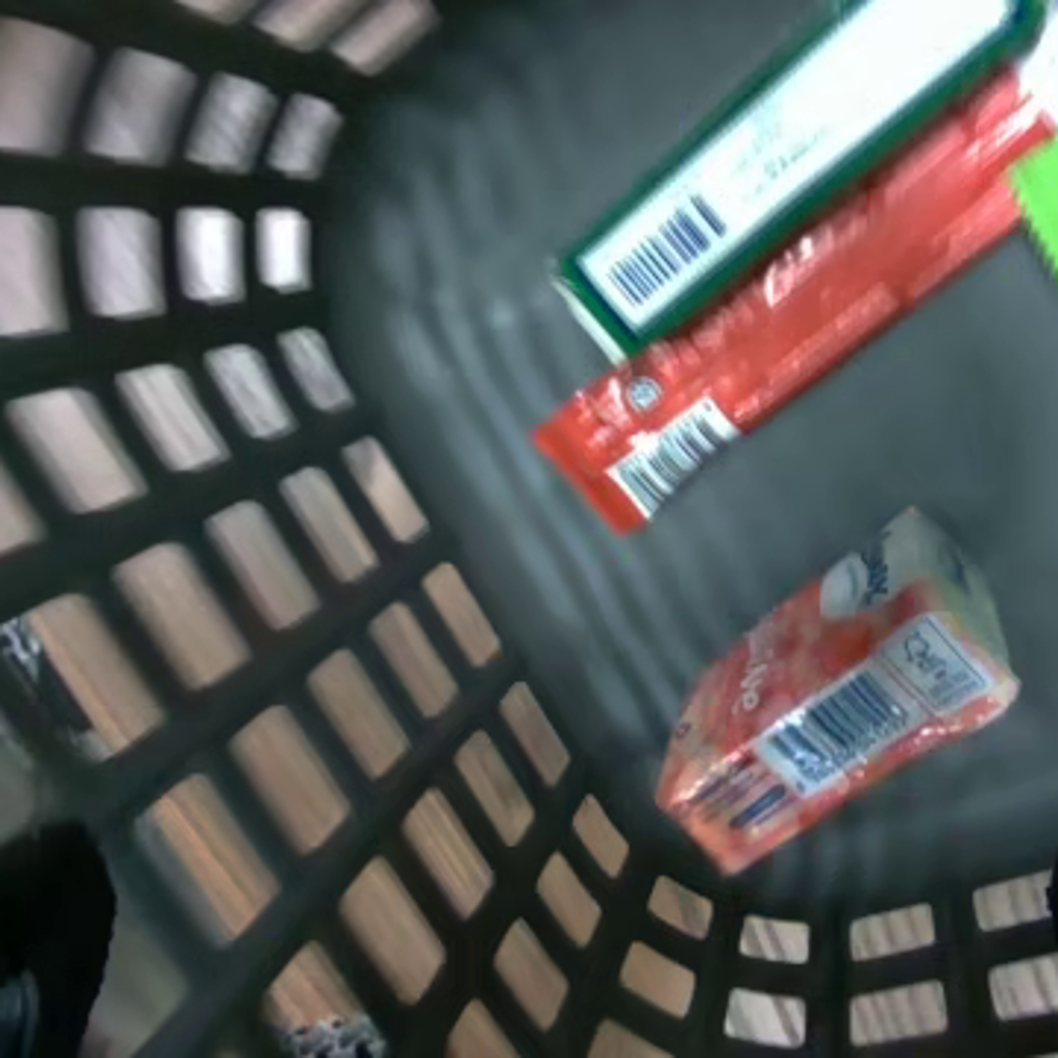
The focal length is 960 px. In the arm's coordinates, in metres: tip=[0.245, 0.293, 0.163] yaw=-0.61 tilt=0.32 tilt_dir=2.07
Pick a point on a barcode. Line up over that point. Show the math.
Barcode: at (653, 471)
Where the gripper would land: (755, 492)
Offset right in the image: about -0.024 m
Offset up in the image: about 0.004 m
Image right, in the arm's axes = (cos(yaw), sin(yaw)) = (cos(-0.61), sin(-0.61)) = (0.820, -0.573)
Image up, in the arm's axes = (-sin(yaw), cos(yaw)) = (0.573, 0.820)
Move = offset right * image right + offset up * image up = -0.024 * (0.820, -0.573) + 0.004 * (0.573, 0.820) = (-0.017, 0.017) m
Target = tip + move = (0.245, 0.293) + (-0.017, 0.017) = (0.228, 0.310) m
Length of the move = sqrt((-0.017)^2 + 0.017^2) = 0.024 m
Lined up before the move (within 0.02 m)? 0.024 >= 0.02, so no
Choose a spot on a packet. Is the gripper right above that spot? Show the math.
Packet: at (862, 677)
Where the gripper would land: (755, 492)
Offset right in the image: about 0.027 m
Offset up in the image: about -0.020 m
Image right, in the arm's axes = (cos(yaw), sin(yaw)) = (cos(-0.61), sin(-0.61)) = (0.820, -0.573)
Image up, in the arm's axes = (-sin(yaw), cos(yaw)) = (0.573, 0.820)
Move = offset right * image right + offset up * image up = 0.027 * (0.820, -0.573) + (-0.020) * (0.573, 0.820) = (0.011, -0.032) m
Target = tip + move = (0.245, 0.293) + (0.011, -0.032) = (0.256, 0.261) m
Length of the move = sqrt(0.011^2 + (-0.032)^2) = 0.034 m
Lined up (within 0.02 m)? 0.034 >= 0.02, so no
